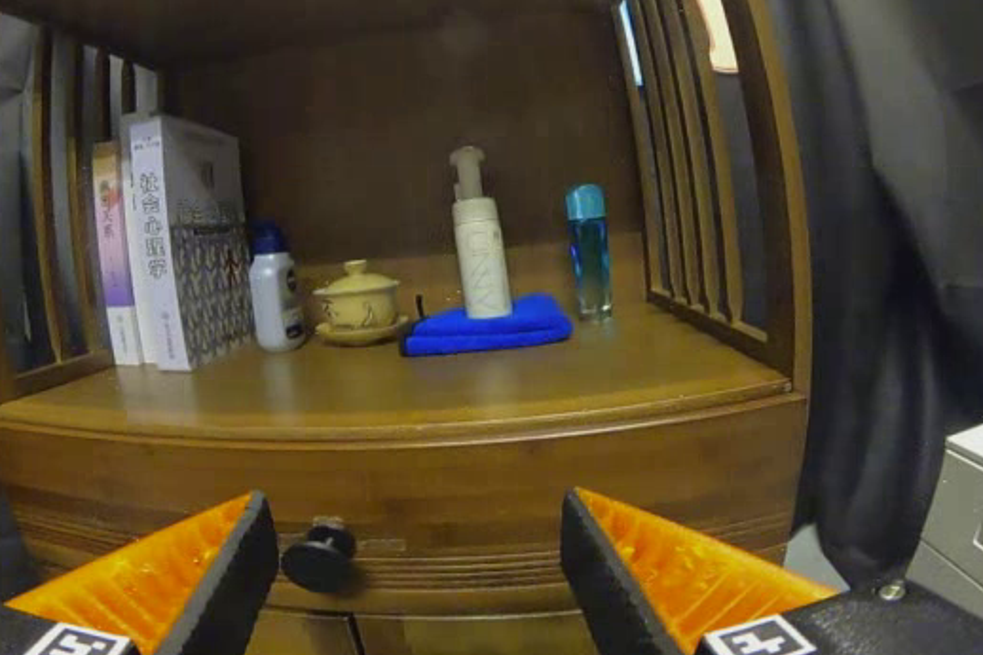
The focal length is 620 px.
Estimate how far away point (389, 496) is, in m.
0.310
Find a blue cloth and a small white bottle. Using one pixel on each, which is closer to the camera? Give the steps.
Blue cloth: at (450, 333), depth ≈ 50.5 cm
Small white bottle: at (477, 209), depth ≈ 58.2 cm
Comparison: 50.5 < 58.2
Answer: blue cloth
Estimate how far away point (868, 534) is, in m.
0.832
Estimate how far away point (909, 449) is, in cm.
79.5
